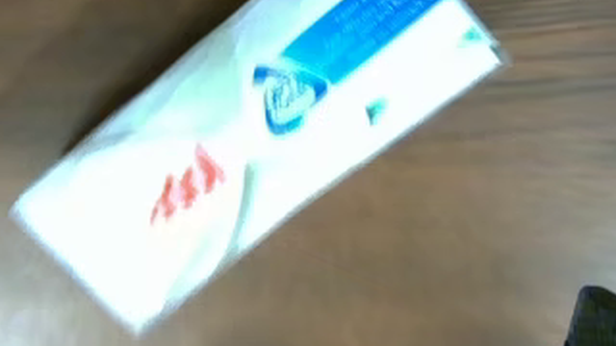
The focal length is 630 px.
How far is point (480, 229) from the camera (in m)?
0.184
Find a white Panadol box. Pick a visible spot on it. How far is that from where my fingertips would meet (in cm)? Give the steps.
Where the fingertips would meet: at (265, 324), depth ≈ 9.5 cm
White Panadol box: at (357, 45), depth ≈ 14.0 cm
Ahead = object depth - fingertip depth = 14.0 - 9.5 = 4.5 cm
Right of the fingertips ≈ 2.0 cm
Down from the fingertips ≈ -4.7 cm
Distance = √(ahead² + right² + down²) = √(4.5² + 2.0² + (-4.7)²) = 6.8 cm
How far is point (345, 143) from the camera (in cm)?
14.9
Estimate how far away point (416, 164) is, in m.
0.180
